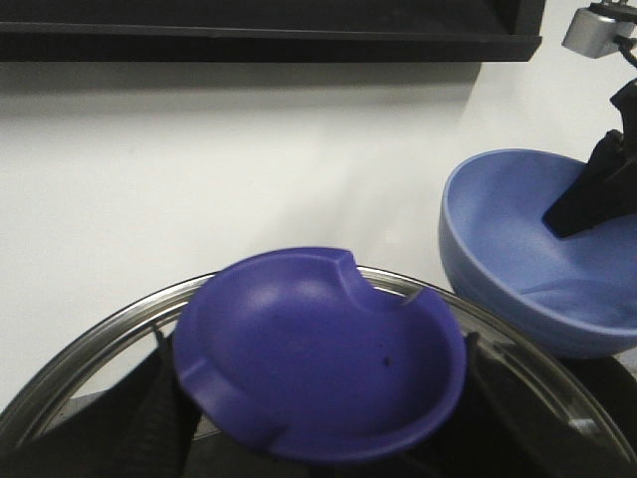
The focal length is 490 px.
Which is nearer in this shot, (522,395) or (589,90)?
(522,395)

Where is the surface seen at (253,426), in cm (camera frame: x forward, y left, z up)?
(9.1, 1.2, -3.8)

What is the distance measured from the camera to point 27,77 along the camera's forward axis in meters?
0.378

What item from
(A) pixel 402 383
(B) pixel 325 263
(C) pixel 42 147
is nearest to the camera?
(A) pixel 402 383

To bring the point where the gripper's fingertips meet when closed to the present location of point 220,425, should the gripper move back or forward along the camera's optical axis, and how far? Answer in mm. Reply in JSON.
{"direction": "back", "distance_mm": 25}

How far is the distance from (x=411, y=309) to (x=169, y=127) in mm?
362

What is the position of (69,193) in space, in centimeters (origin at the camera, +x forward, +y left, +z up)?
(41.2, 20.8, 2.1)

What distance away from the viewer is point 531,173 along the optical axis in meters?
0.346

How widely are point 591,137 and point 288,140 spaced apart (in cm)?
41.9

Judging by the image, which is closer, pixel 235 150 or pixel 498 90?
pixel 235 150

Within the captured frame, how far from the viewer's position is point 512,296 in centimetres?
26.5

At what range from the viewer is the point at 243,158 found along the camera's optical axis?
0.466 meters

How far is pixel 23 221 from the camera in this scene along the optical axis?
0.405m

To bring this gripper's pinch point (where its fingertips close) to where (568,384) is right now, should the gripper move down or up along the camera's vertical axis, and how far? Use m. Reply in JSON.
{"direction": "down", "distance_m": 0.019}

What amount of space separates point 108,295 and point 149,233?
6.8cm

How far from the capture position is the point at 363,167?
1.714 ft

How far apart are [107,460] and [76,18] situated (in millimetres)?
324

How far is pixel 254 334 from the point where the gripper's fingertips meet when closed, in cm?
1.6

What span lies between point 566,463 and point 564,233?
12.58 inches

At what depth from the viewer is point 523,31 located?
1.519 ft

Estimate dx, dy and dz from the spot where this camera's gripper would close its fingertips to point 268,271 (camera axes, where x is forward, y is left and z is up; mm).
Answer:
(11, 13, 19)

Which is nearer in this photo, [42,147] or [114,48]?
[114,48]

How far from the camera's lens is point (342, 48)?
0.404 metres

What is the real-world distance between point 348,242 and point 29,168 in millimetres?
309

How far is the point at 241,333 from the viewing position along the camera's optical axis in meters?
0.116

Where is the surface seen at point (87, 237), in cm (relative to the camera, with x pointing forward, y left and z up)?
(42.9, 20.1, -1.6)

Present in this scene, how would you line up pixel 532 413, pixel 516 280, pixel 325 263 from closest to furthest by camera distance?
pixel 532 413
pixel 325 263
pixel 516 280
